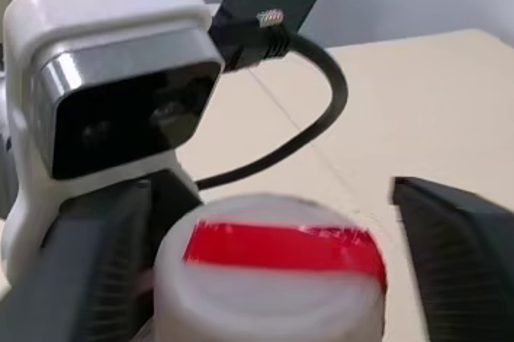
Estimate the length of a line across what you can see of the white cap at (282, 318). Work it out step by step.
True span ≈ 3.5 cm
Edge pixels: (154, 318), (384, 318)
Span in pixels = 384 − 154 = 230 px
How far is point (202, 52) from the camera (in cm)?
11.9
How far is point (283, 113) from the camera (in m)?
0.610
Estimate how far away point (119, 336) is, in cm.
7.4
